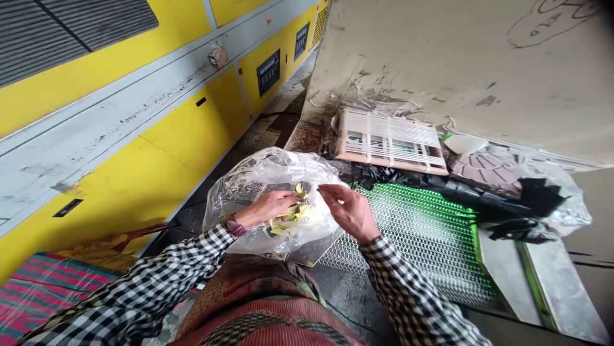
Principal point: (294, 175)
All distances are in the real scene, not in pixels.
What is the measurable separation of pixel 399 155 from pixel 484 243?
0.477 metres

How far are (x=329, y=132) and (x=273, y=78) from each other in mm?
1513

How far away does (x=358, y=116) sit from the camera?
442mm

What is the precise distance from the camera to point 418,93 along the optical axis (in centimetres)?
40.2

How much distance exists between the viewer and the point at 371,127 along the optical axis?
0.431m

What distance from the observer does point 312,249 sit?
1.380 feet

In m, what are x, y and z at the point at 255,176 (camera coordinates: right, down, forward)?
(-0.086, 0.002, 0.334)

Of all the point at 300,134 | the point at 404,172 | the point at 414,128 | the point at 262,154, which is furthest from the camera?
the point at 300,134

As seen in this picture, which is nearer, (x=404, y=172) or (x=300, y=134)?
(x=404, y=172)

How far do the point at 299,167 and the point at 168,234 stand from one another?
133.1cm

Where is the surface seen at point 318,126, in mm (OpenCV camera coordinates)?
(96, -264, 608)

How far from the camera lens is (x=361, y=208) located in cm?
25.9

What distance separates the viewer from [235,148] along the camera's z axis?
62.11 inches

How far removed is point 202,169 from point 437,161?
1.307 meters

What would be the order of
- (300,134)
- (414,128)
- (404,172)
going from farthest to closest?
(300,134) → (414,128) → (404,172)

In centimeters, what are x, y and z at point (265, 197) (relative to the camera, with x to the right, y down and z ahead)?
(-6.0, 5.7, 31.2)

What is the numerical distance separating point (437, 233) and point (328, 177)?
1.628ft

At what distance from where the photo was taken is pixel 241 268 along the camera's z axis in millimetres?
468

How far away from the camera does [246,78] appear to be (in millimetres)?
1091

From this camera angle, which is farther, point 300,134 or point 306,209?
point 300,134

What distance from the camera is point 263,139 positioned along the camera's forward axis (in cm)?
157.9

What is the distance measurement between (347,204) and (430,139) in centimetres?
40.3
